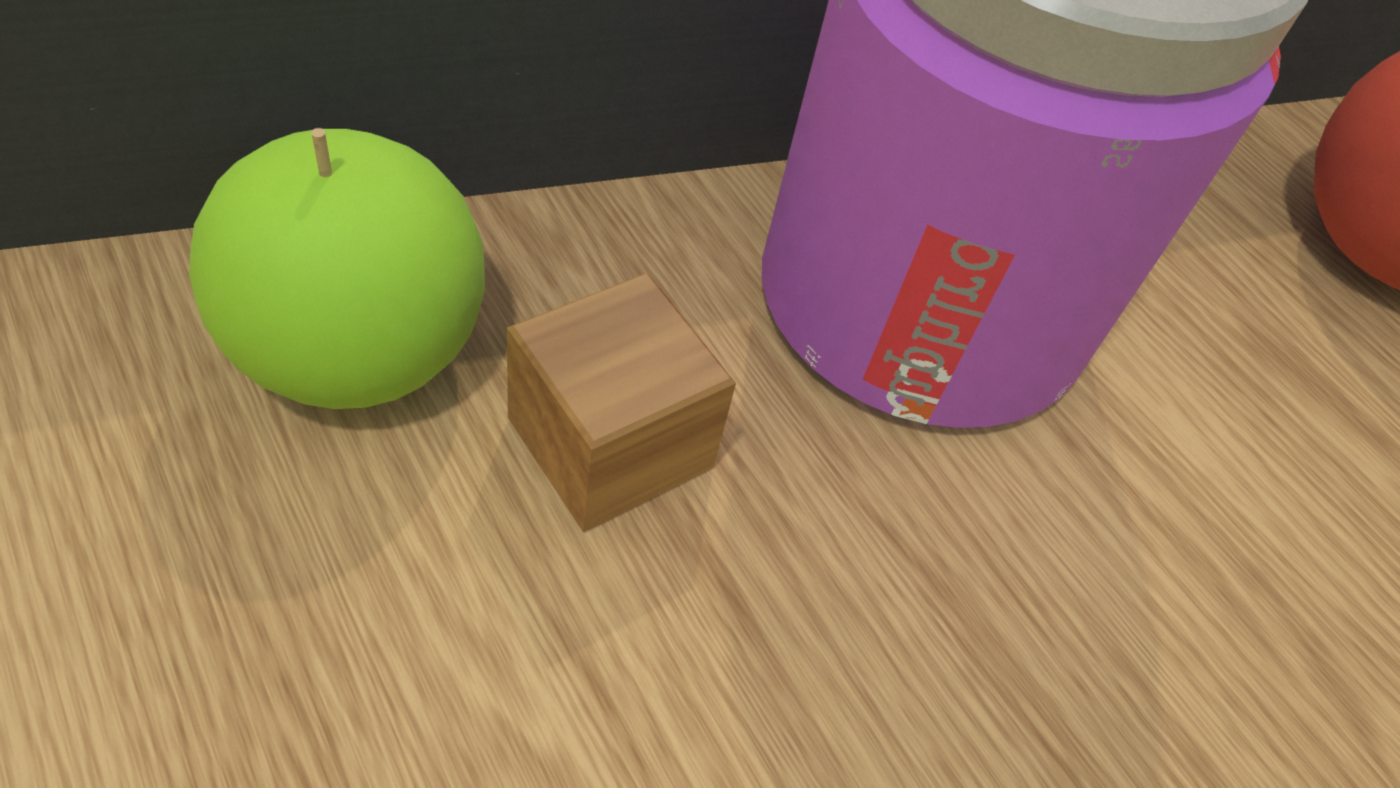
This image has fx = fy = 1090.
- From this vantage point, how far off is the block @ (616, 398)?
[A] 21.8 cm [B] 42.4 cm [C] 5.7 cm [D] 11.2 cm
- [A]
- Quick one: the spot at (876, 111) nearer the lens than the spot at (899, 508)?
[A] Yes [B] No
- [A]
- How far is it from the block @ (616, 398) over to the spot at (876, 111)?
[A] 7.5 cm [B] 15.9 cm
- [A]
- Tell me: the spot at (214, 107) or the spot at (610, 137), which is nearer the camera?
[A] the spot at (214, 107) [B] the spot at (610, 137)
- [A]
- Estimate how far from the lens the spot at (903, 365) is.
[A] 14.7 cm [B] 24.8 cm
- [B]
